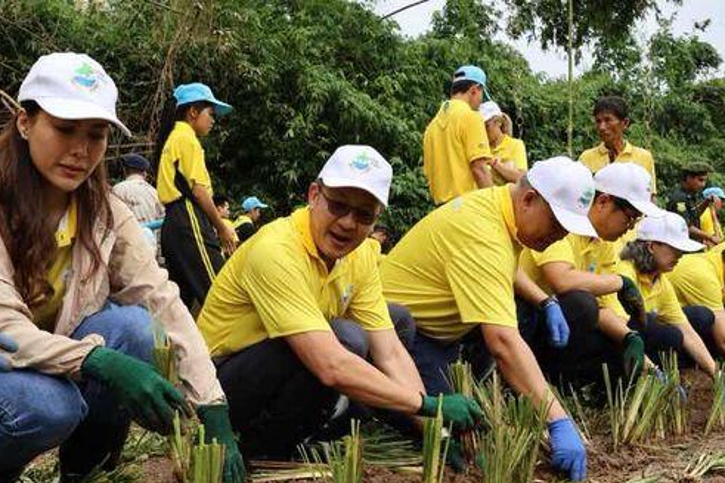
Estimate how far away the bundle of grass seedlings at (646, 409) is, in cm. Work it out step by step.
Endpoints: (646, 370), (646, 443)
Physical span ≈ 25.7 cm
Span in the image = 443 − 370 = 73 px
Focal length ≈ 1030 px
Distance from the camera = focal length × physical span / span in the image = 1030 × 25.7 / 73 = 362.6 cm
